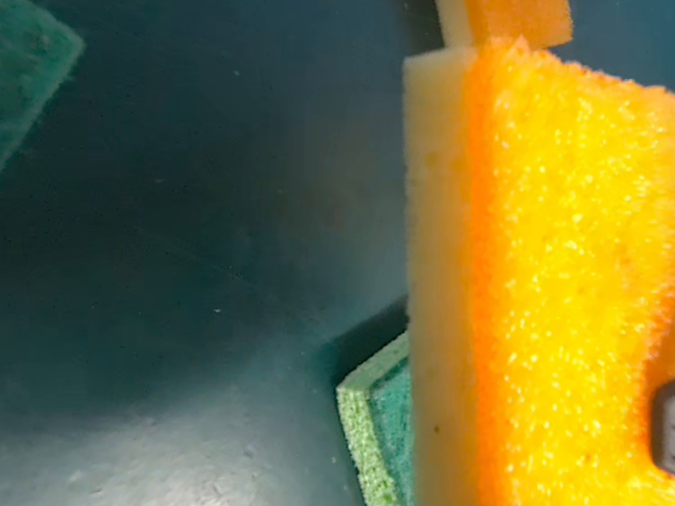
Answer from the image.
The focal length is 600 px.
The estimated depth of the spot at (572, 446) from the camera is 0.10 m.
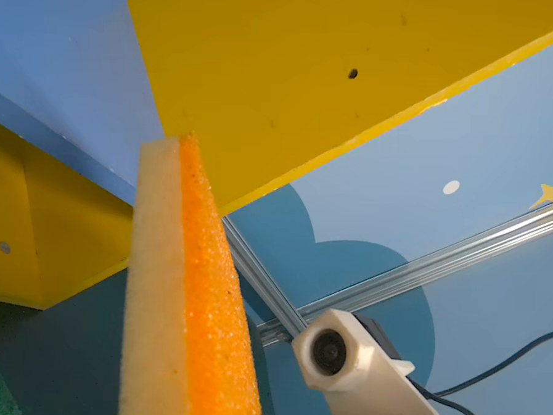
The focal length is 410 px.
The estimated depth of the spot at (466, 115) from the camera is 0.64 m.
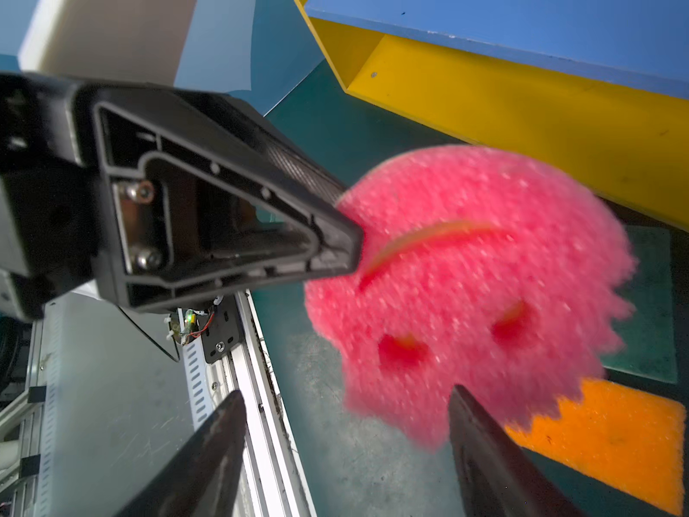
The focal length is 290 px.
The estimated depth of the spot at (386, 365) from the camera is 0.11 m.
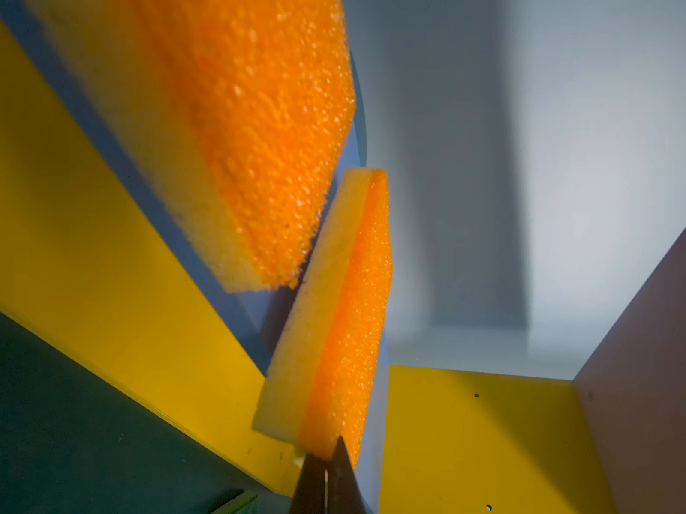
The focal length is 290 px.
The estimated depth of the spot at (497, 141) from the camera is 0.40 m.
